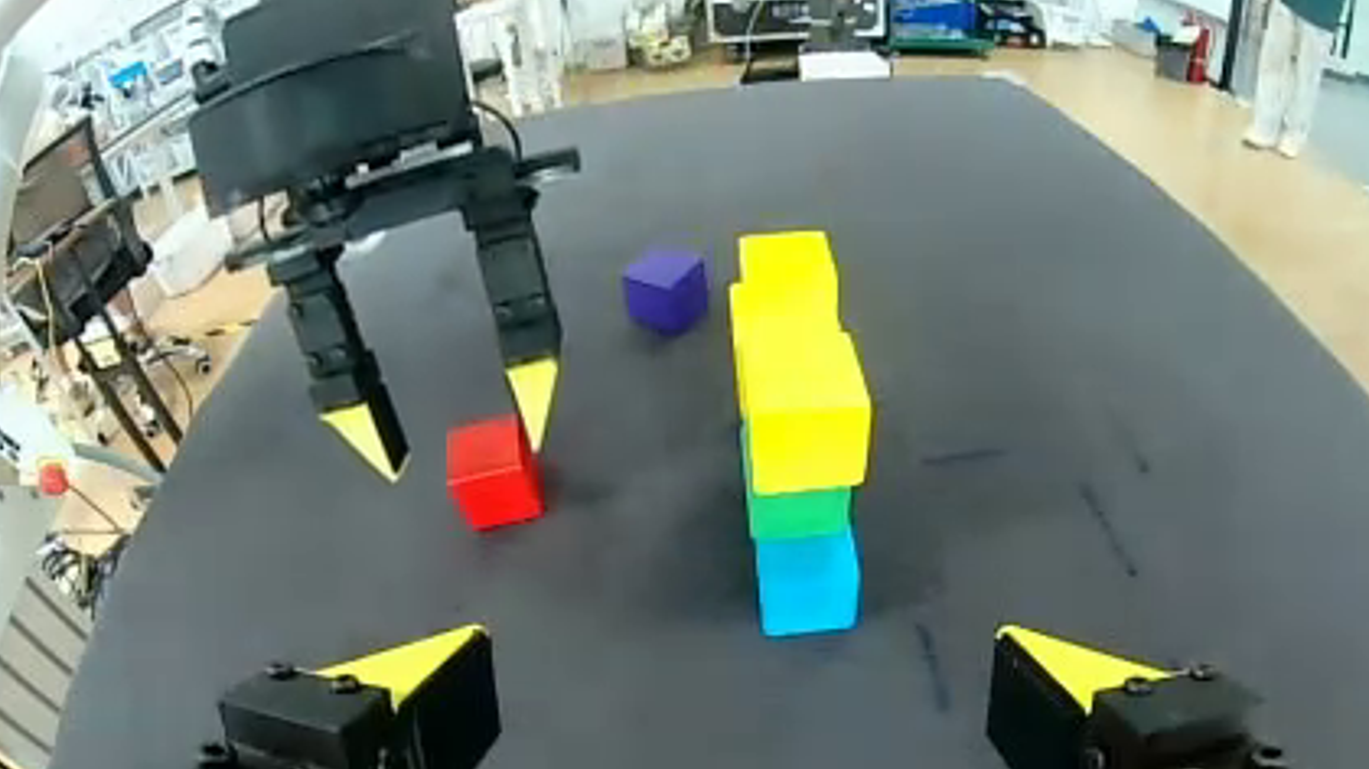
The camera is separated from the small purple cube at [666, 294] by 32.7 cm.
A gripper closing on the small purple cube at [666, 294] needs an opening of about 4.2 cm.
